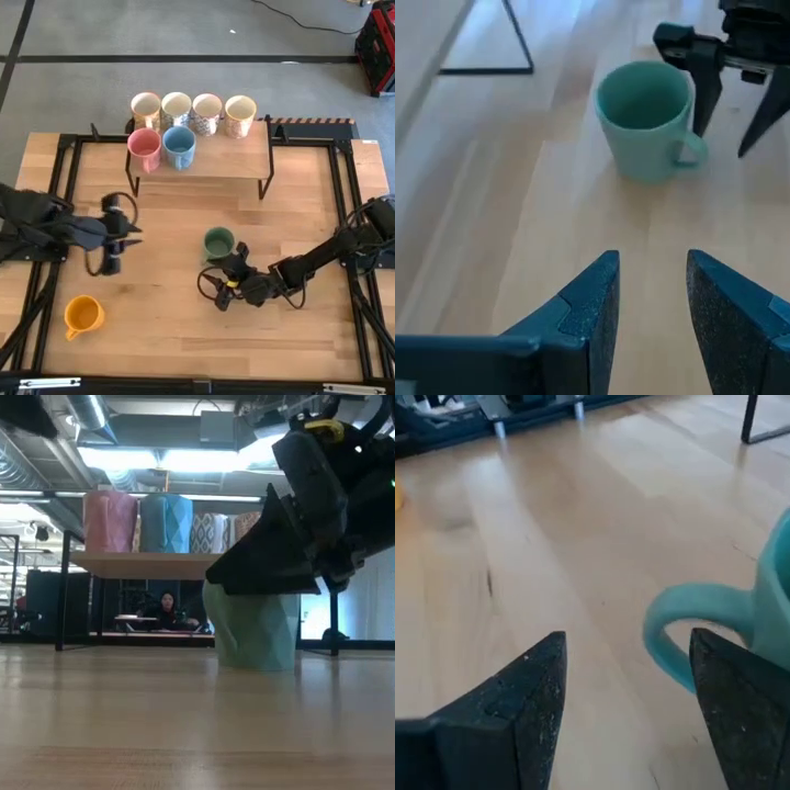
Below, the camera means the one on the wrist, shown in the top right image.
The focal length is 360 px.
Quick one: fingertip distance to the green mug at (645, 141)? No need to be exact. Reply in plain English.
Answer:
Distance from the fingertips to the green mug at (645, 141): 22 centimeters.
